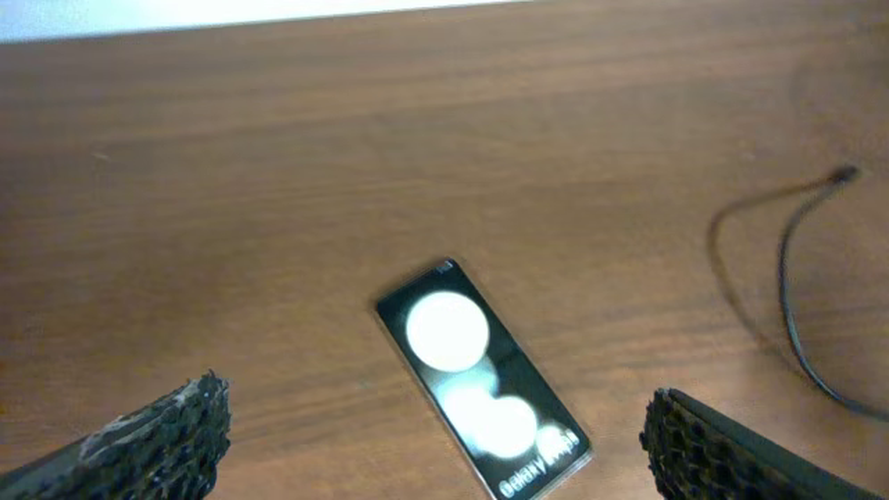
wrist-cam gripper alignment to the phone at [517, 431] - right 1.9 inches / down 6.4 inches
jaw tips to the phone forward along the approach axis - 5.6 inches
